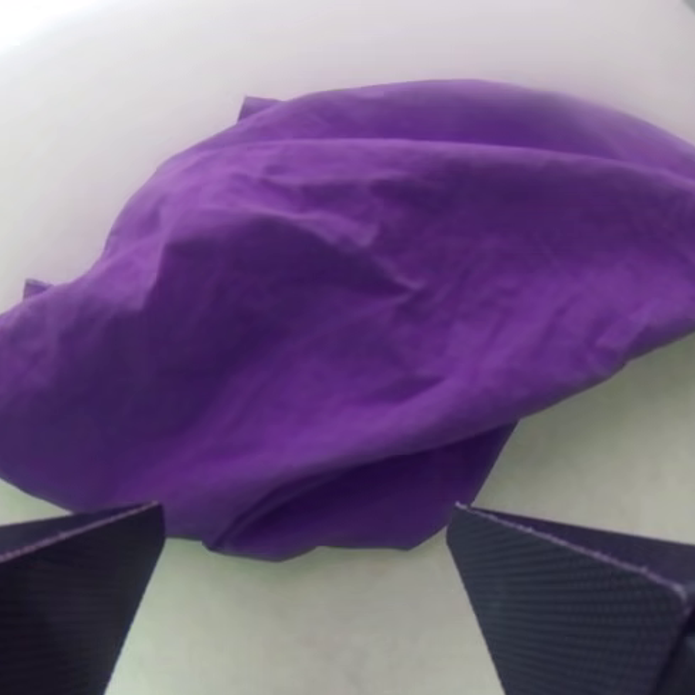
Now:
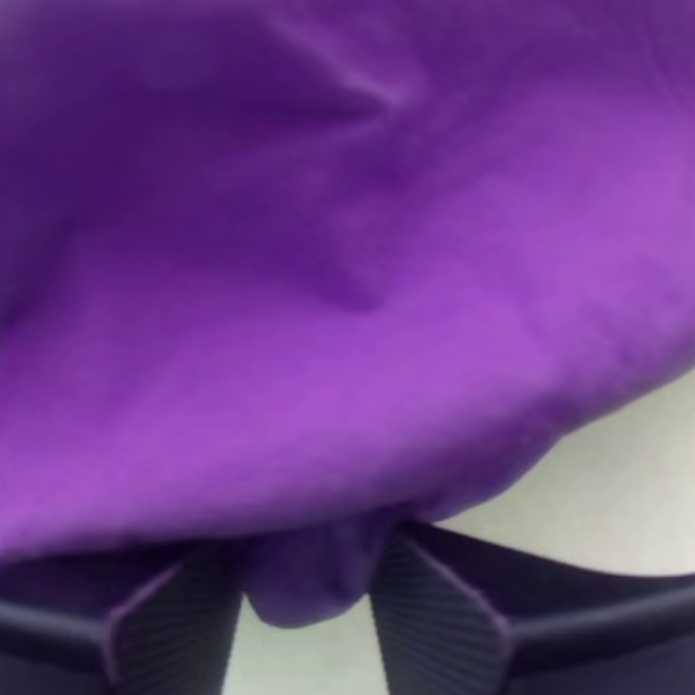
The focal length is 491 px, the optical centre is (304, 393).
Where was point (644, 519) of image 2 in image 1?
[570, 498]
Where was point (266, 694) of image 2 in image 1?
[347, 587]
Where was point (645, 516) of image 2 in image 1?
[571, 496]
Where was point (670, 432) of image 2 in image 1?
[581, 446]
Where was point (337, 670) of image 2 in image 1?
[389, 572]
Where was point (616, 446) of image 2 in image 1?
[542, 451]
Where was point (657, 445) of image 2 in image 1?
[572, 453]
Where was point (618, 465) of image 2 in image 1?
[546, 462]
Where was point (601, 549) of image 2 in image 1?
[542, 513]
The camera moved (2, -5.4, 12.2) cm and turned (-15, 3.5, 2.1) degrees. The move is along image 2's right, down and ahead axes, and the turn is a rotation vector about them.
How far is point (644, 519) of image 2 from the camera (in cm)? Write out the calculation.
Same point in image 1: (570, 498)
Lens distortion: too large to triangulate
Depth by eye ≈ 13.0 cm
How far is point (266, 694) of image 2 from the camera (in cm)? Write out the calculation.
Same point in image 1: (347, 587)
Lens distortion: too large to triangulate
Depth by eye ≈ 12.1 cm
